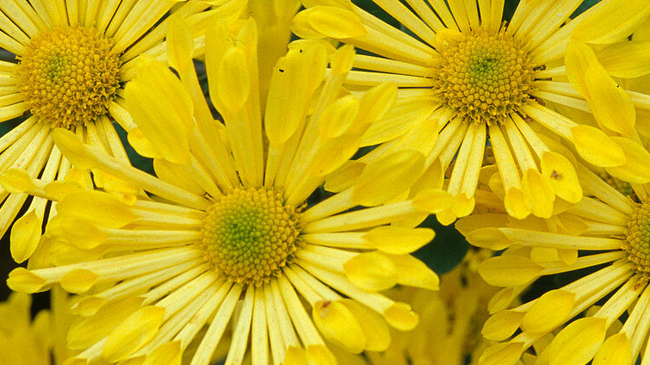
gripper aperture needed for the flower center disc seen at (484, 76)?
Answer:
1.8 centimetres
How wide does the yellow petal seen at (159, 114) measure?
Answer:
1.0 centimetres
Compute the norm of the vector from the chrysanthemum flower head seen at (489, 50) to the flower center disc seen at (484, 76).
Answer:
0.7 centimetres
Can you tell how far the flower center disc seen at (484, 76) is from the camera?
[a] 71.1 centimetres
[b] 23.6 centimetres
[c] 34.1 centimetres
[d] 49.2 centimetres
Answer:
b
